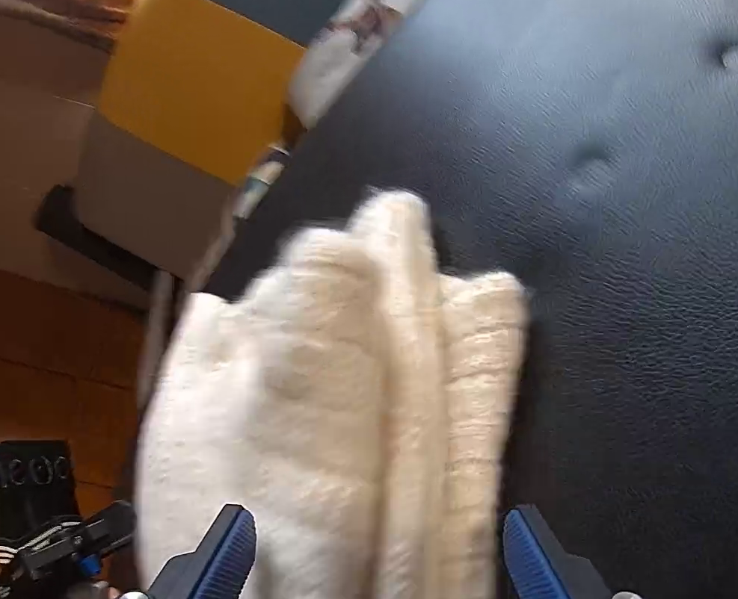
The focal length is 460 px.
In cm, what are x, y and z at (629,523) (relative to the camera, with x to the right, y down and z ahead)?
(8.0, 6.5, 11.3)

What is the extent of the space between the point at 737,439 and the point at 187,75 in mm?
972

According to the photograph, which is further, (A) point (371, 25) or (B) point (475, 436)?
(A) point (371, 25)

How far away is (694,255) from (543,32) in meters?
0.18

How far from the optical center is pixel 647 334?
0.13 m

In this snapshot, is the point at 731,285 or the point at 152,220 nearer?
the point at 731,285

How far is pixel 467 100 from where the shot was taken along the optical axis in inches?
10.53

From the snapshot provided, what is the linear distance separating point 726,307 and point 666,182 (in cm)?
5.5

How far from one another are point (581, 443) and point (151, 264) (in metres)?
1.18

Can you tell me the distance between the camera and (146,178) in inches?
36.89

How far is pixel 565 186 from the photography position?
0.18 meters

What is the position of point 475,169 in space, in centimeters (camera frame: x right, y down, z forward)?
(5.5, -7.1, 23.8)

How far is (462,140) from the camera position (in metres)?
0.26

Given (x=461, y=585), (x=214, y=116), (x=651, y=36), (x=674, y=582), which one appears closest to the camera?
(x=674, y=582)

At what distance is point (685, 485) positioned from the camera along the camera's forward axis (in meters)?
0.10

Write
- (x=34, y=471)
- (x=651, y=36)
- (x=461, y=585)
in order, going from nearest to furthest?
1. (x=461, y=585)
2. (x=651, y=36)
3. (x=34, y=471)

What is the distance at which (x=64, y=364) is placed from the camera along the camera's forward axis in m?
1.18

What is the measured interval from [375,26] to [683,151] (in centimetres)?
60.3

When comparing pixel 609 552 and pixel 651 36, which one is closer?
pixel 609 552

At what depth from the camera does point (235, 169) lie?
0.94 m

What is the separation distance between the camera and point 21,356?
3.578 feet

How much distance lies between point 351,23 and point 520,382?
699mm

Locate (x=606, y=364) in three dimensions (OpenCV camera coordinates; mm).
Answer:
(80, 19, 142)
